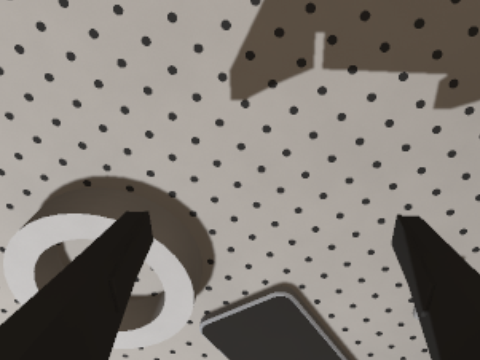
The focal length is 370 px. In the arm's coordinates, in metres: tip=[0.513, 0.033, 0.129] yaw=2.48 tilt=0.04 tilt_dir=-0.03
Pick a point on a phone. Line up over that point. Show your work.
Phone: pixel (292, 359)
Going straight down, the gripper lands at: (278, 140)
Error right in the picture ≈ 0.013 m
Error up in the picture ≈ -0.170 m
Picture right, in the arm's axes = (cos(yaw), sin(yaw)) = (cos(2.48), sin(2.48)) = (-0.789, 0.614)
Picture up, in the arm's axes = (-sin(yaw), cos(yaw)) = (-0.614, -0.789)
Move = error right * picture right + error up * picture up = 0.013 * (-0.789, 0.614) + (-0.170) * (-0.614, -0.789) = (0.094, 0.142) m
Target = tip + move = (0.513, 0.033) + (0.094, 0.142) = (0.607, 0.175) m
Length of the move = sqrt(0.094^2 + 0.142^2) = 0.170 m
Lined up before moving (within 0.02 m)? 0.170 >= 0.02, so no
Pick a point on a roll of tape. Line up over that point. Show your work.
Roll of tape: pixel (90, 222)
Going straight down, the gripper lands at: (278, 140)
Error right in the picture ≈ -0.097 m
Error up in the picture ≈ -0.038 m
Picture right, in the arm's axes = (cos(yaw), sin(yaw)) = (cos(2.48), sin(2.48)) = (-0.789, 0.614)
Picture up, in the arm's axes = (-sin(yaw), cos(yaw)) = (-0.614, -0.789)
Move = error right * picture right + error up * picture up = -0.097 * (-0.789, 0.614) + (-0.038) * (-0.614, -0.789) = (0.100, -0.030) m
Target = tip + move = (0.513, 0.033) + (0.100, -0.030) = (0.613, 0.003) m
Length of the move = sqrt(0.100^2 + (-0.030)^2) = 0.104 m
Lined up before moving (within 0.02 m)? 0.104 >= 0.02, so no
